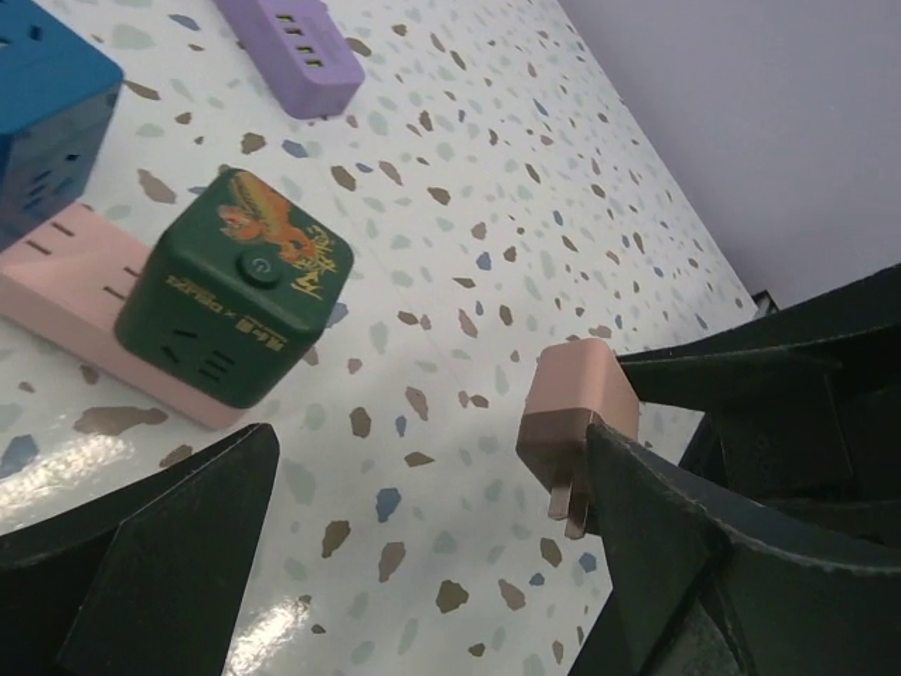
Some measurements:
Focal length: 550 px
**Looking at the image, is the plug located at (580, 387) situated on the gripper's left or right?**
Right

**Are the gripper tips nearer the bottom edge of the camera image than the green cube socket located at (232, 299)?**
Yes

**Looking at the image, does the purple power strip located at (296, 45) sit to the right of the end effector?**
No

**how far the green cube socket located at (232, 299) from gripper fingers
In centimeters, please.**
7.5 cm

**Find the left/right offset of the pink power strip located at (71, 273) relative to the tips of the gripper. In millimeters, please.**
131 mm to the left

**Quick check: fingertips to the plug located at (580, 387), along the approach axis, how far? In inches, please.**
0.9 in

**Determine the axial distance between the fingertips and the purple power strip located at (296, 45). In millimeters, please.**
258 mm

